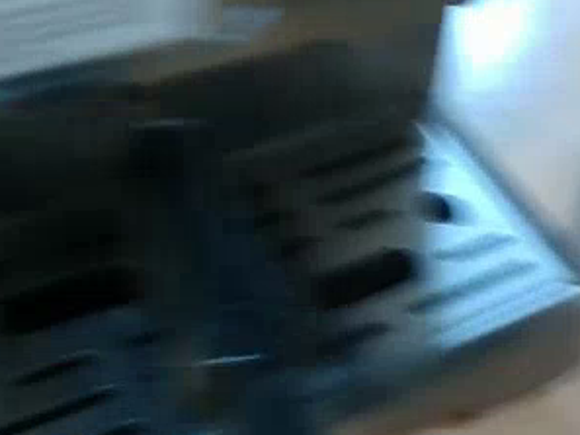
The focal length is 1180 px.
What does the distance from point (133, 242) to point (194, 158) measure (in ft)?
0.556

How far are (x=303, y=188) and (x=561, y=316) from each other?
11.9 cm

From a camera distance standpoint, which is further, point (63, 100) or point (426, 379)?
point (426, 379)

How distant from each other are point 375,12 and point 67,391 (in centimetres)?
18.1

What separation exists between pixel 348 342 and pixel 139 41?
215 millimetres

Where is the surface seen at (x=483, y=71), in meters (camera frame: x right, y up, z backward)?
(0.109, 0.082, -0.671)

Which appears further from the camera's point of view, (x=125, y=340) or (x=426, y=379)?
(x=426, y=379)

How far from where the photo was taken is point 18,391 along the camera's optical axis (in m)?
0.396

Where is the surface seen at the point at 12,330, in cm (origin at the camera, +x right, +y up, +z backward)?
(-9.4, -3.9, -41.3)

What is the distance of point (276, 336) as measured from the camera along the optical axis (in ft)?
0.837

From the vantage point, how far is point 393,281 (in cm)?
46.9

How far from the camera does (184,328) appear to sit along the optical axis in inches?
10.05

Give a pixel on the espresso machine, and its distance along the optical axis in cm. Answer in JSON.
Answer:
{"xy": [28, 22], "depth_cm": 23.0}

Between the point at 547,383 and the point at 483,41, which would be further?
the point at 483,41

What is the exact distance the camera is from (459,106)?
64.3 centimetres

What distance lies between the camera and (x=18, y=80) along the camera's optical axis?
0.238 metres

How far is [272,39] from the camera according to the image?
27.4 cm

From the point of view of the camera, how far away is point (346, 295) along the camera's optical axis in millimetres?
460
